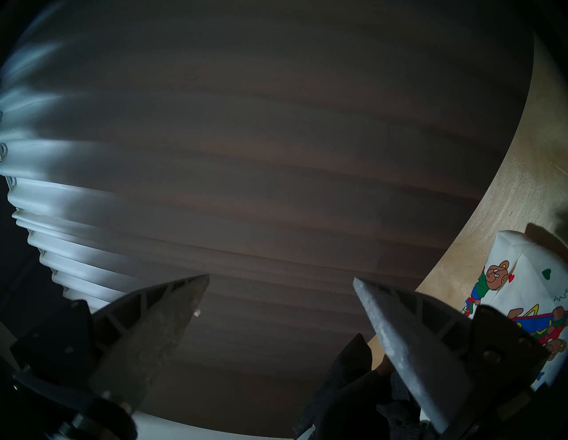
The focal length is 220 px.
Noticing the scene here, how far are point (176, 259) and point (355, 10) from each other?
4.040ft

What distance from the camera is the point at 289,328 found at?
54.02 inches

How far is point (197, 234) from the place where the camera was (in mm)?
991

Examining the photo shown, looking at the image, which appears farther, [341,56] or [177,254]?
[177,254]

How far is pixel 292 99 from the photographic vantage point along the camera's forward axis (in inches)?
25.01

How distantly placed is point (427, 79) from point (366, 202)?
1.500 ft

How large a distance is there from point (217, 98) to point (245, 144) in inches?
6.69

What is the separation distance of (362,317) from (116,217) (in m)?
1.456

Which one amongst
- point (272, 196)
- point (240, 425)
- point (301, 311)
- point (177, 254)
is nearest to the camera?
point (272, 196)

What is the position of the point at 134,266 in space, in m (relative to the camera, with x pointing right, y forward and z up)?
(-0.846, 1.166, -0.278)

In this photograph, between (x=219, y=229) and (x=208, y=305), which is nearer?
(x=219, y=229)

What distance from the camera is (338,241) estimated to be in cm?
94.8

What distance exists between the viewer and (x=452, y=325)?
0.063m

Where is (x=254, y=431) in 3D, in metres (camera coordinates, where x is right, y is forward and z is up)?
(-0.235, 1.604, -1.895)

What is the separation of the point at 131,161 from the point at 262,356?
1.687 metres

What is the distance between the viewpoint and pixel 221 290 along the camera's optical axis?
3.921ft

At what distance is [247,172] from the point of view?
798 mm

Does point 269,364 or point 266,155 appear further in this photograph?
point 269,364

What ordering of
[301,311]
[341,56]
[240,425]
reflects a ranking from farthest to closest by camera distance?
[240,425], [301,311], [341,56]

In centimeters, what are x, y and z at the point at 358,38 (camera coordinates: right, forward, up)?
(21.3, 51.3, 49.2)

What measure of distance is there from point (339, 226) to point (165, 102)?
0.795 m

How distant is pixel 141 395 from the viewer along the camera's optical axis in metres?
0.052

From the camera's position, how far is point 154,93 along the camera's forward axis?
0.646 metres
